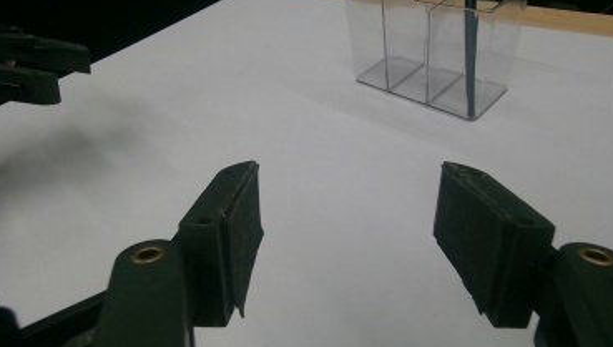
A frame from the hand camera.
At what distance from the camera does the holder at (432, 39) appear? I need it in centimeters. 26.0 centimeters.
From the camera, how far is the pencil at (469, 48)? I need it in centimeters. 24.3 centimeters.
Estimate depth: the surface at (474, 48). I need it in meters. 0.241 meters.
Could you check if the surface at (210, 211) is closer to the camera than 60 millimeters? No.
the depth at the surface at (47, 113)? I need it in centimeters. 43.6 centimeters.
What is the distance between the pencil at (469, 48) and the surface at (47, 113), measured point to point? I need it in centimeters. 45.9 centimeters.
